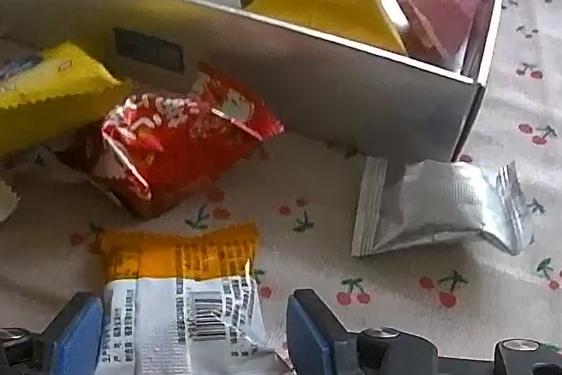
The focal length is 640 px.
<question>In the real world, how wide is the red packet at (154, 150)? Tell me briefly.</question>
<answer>Probably around 3.6 centimeters.</answer>
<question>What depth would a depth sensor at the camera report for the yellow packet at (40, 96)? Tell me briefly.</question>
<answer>Maybe 19.1 centimeters.</answer>
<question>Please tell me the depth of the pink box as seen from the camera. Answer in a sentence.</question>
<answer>Its depth is about 22.1 centimeters.</answer>
